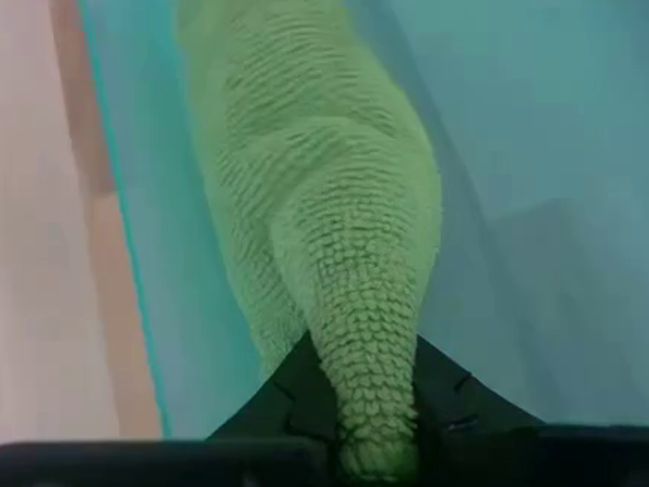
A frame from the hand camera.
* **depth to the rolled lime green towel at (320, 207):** 89 millimetres
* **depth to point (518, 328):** 144 millimetres
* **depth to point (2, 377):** 162 millimetres
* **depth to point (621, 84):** 160 millimetres
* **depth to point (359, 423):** 73 millimetres
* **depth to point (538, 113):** 161 millimetres
